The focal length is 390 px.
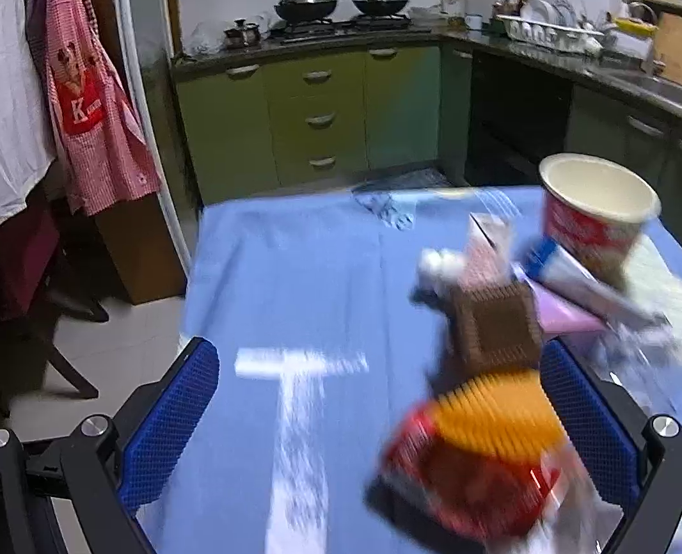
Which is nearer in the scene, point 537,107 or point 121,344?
point 537,107

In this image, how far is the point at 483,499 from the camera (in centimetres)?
19.4

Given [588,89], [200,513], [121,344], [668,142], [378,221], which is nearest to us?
[200,513]

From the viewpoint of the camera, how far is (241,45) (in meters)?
1.60

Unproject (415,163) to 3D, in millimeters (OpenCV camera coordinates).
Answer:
(403, -615, 2049)

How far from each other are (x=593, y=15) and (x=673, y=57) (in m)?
0.50

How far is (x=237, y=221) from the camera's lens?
510mm

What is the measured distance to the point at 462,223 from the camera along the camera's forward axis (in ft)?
1.58

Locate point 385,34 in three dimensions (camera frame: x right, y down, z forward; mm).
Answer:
(193, -1133, 1585)

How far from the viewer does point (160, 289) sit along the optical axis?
146.1cm

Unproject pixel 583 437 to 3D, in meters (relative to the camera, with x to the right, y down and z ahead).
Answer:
(0.058, 0.042, 0.078)

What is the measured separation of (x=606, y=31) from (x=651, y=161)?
88.0 cm

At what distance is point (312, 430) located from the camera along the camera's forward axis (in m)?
0.30

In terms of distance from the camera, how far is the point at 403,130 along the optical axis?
1.90 m

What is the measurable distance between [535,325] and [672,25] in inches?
63.77

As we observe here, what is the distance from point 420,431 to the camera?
0.22 m

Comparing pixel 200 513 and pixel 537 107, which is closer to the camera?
pixel 200 513

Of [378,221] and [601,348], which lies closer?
[601,348]

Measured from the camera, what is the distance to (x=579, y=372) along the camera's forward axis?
3.36 inches

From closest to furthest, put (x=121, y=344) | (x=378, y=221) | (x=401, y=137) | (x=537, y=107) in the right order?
(x=378, y=221) → (x=537, y=107) → (x=121, y=344) → (x=401, y=137)

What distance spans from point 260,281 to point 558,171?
1.178ft

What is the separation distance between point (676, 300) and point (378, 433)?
0.37m

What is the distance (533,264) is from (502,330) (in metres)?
0.09
